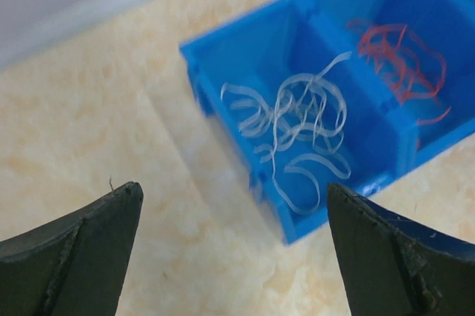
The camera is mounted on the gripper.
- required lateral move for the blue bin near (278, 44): right
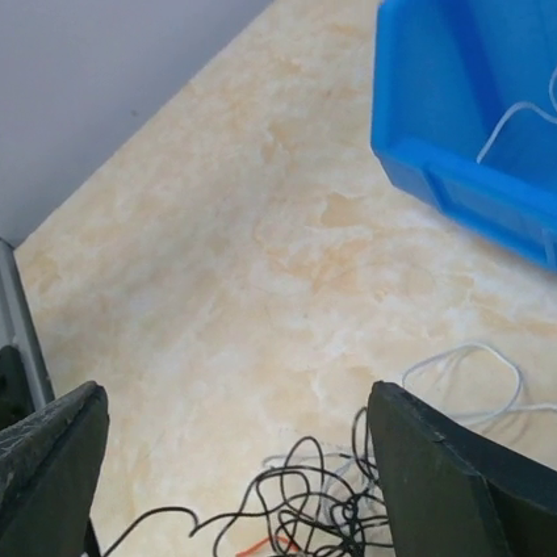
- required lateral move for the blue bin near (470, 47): right
